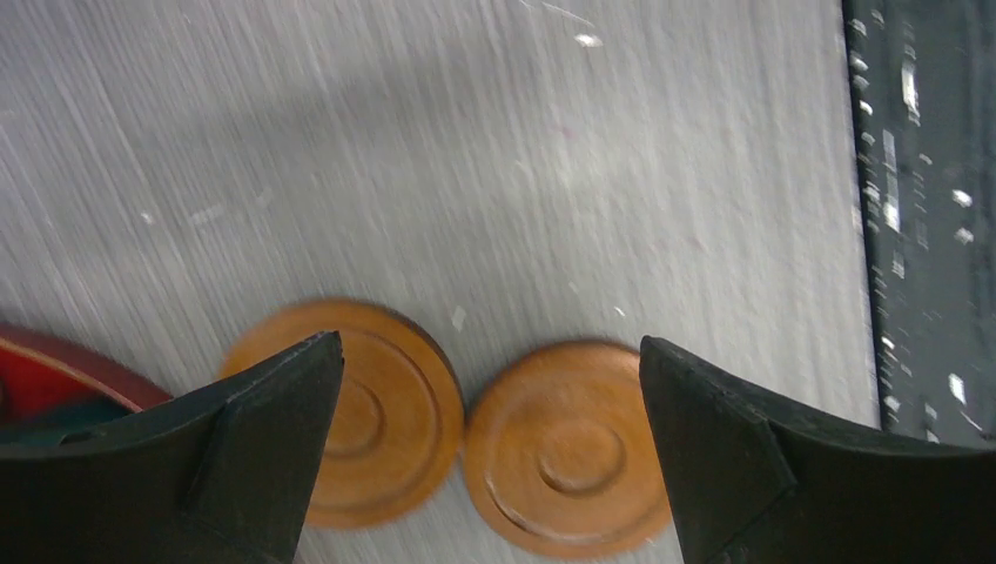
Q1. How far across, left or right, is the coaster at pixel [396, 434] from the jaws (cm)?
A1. 4.3 left

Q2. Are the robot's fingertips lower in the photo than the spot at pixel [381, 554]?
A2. no

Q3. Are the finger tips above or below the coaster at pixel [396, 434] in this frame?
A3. above

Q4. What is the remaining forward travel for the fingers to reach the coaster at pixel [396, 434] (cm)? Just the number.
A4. 1.2

